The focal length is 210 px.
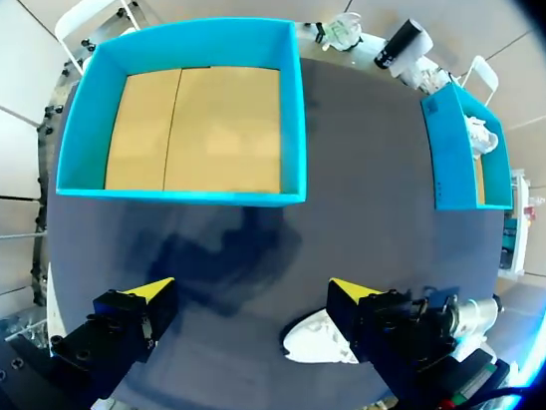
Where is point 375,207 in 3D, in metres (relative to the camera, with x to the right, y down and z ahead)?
(0.212, 0.007, 0.401)

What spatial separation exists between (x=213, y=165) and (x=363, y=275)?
0.368 m

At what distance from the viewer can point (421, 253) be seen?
41.8 cm

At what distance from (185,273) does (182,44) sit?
0.433 metres

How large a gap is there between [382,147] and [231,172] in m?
0.326

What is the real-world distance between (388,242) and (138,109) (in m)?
0.601

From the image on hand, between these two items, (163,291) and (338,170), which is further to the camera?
(338,170)

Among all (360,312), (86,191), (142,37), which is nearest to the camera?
(360,312)

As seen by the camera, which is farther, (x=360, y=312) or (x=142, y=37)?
(x=142, y=37)

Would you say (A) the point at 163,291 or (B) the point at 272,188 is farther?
(B) the point at 272,188

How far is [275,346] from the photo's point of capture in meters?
0.366

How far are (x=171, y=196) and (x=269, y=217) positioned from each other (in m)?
0.191

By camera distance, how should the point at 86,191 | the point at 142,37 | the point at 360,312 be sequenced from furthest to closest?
the point at 142,37 → the point at 86,191 → the point at 360,312

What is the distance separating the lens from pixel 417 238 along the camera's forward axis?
41.6 cm

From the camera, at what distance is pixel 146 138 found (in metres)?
0.344

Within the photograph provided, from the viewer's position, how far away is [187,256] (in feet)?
1.156

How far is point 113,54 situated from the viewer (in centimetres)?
24.7

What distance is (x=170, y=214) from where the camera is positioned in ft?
1.149

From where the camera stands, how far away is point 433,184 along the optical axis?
1.404 feet

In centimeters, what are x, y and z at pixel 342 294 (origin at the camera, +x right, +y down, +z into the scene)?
(3.2, 4.1, 8.6)

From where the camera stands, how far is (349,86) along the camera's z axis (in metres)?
0.405

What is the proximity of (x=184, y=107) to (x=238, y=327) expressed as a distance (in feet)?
1.463

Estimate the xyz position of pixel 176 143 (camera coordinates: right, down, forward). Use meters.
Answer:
(-0.178, -0.116, 0.352)
